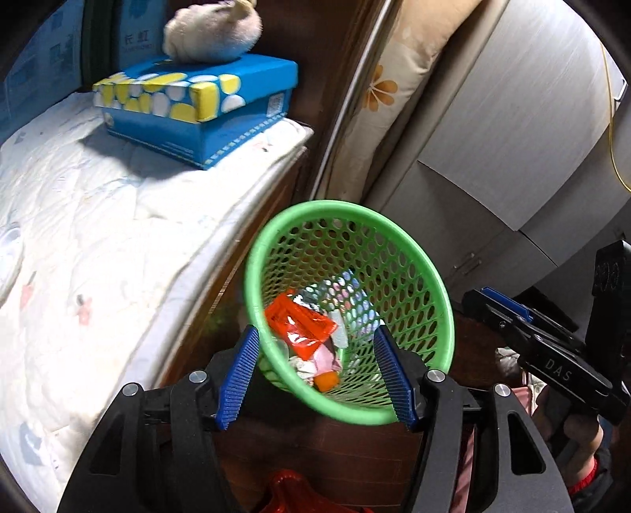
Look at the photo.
Estimate depth: the surface at x=383, y=410. Answer in a sentence. -> The camera is 19.5 cm from the surface at x=383, y=410.
Estimate depth: the green basket @ x=349, y=308. Answer in a sentence. -> The camera is 46.3 cm from the green basket @ x=349, y=308.
Estimate depth: the surface at x=421, y=274. Answer in a sentence. -> The camera is 33.5 cm from the surface at x=421, y=274.
Estimate depth: the surface at x=378, y=169. Answer in a sentence. -> The camera is 80.9 cm from the surface at x=378, y=169.
